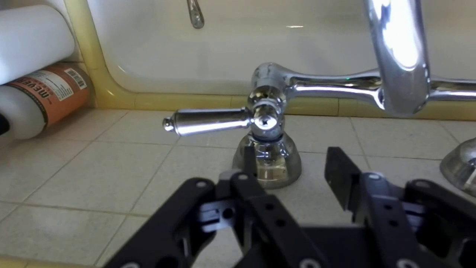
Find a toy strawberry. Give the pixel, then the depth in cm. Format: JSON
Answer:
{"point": null, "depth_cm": null}
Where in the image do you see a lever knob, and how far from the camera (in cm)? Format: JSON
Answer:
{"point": [212, 120], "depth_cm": 18.6}
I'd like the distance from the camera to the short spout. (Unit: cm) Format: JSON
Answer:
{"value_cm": 16.0}
